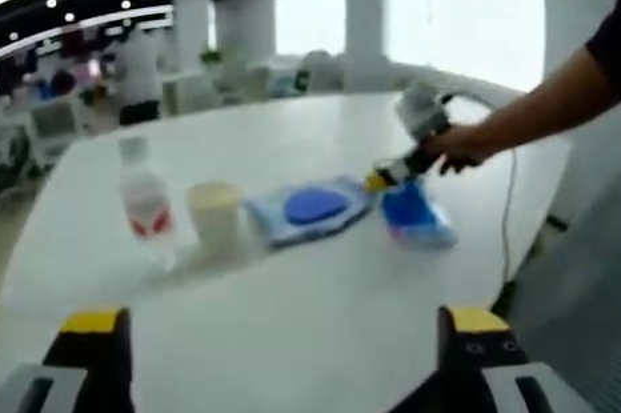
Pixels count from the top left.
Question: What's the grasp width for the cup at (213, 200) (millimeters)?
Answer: About 58 mm, judging by the image.

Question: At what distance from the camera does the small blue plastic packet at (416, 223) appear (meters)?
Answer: The camera is 0.389 m from the small blue plastic packet at (416, 223).

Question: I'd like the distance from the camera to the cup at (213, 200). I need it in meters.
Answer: Depth: 0.340 m.

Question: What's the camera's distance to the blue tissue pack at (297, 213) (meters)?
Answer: It's 0.428 m away.

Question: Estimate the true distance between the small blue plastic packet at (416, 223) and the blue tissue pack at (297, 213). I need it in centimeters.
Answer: roughly 18.2 cm

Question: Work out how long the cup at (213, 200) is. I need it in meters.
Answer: Roughly 0.099 m.

